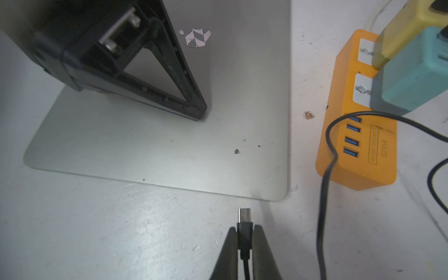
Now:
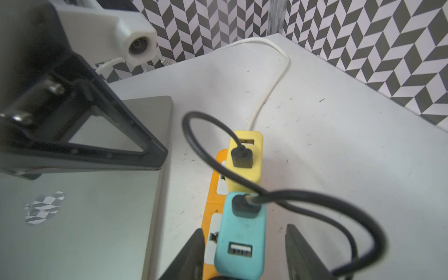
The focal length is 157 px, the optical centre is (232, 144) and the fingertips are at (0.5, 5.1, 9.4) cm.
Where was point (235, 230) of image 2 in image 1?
[442, 48]
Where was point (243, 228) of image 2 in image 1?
[446, 48]
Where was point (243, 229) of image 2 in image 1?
[446, 48]
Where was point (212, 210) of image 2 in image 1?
[355, 71]
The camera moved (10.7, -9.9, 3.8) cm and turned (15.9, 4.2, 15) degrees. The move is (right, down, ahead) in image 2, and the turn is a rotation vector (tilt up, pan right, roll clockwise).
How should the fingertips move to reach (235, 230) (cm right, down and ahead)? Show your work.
Match in image 1: (442, 48)
Lens distortion: small
Without the rotation = (442, 48) rotated by (-15.9, -4.2, -15) degrees = (368, 67)
Parallax in y = 67 − 230 = -163 px
Pixels from centre = 67 − 144 = -77 px
Depth = (focal length × move down − pixels from centre × move ahead) / parallax = (157 × (-9.9) − (-77) × 3.8) / (-163) = (-1554.3 − (-292.6)) / (-163) = -1261.7 / (-163) = 7.7 cm
Right of the camera ≈ 0.1 cm
Down from the camera ≈ 4.0 cm
From the fingertips = (right, down, depth) − fingertips = (0.1, 4.0, 7.7) − (0.5, 5.1, 9.4) = (-0.4, -1.1, -1.7) cm
Is that point where the fingertips would close? maybe
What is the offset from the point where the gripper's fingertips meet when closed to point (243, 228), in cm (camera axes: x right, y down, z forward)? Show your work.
Match in image 1: (446, 48)
Lens distortion: small
Without the rotation = (446, 48) rotated by (-15.9, -4.2, -15) degrees = (370, 67)
Parallax in y = 67 − 228 = -161 px
Pixels from centre = 67 − 144 = -77 px
Depth = (focal length × move down − pixels from centre × move ahead) / parallax = (157 × (-9.9) − (-77) × 3.8) / (-161) = (-1554.3 − (-292.6)) / (-161) = -1261.7 / (-161) = 7.8 cm
Right of the camera ≈ 0.5 cm
Down from the camera ≈ 3.9 cm
From the fingertips = (right, down, depth) − fingertips = (0.5, 3.9, 7.8) − (0.5, 5.1, 9.4) = (0.0, -1.2, -1.6) cm
Is that point where the fingertips would close? maybe
